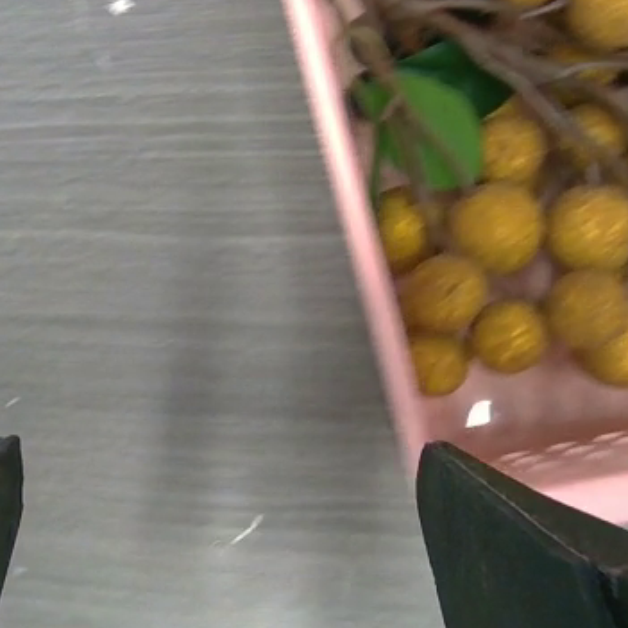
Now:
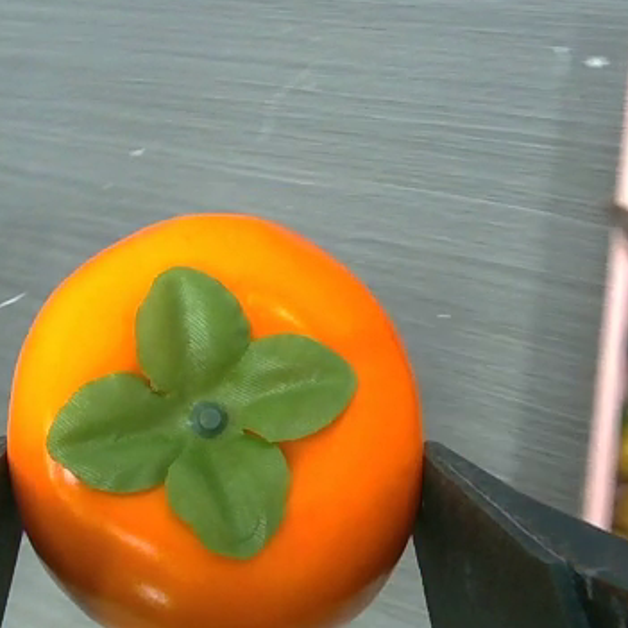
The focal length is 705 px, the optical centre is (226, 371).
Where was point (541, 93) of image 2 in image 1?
[66, 63]
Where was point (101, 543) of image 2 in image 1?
out of view
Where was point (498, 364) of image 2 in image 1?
[90, 450]
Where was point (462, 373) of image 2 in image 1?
[53, 472]
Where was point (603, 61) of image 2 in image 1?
[131, 3]
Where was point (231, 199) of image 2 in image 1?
out of view
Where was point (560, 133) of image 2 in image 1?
[100, 116]
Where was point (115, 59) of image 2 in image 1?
out of view
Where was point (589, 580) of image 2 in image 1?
on the gripper
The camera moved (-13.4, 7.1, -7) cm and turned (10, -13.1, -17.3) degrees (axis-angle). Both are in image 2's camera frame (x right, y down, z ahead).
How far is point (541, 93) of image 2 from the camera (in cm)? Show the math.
Match in image 1: (66, 63)
Lens distortion: small
Without the rotation = (66, 63) rotated by (-10, 13.1, 17.3) degrees = (306, 194)
Shift in x = 306 - 541 = -235 px
Pixels from centre = 306 - 226 = 80 px
Depth = (focal length · move right - pixels from centre · move ahead) / shift = (705 · (-13.4) - 80 · (-7)) / (-235) = (-9447 - (-560)) / (-235) = -8887 / (-235) = 37.8 cm
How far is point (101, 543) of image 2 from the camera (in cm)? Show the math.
Match in image 1: out of view, so can't triangulate
Depth by eye ≈ 11.5 cm
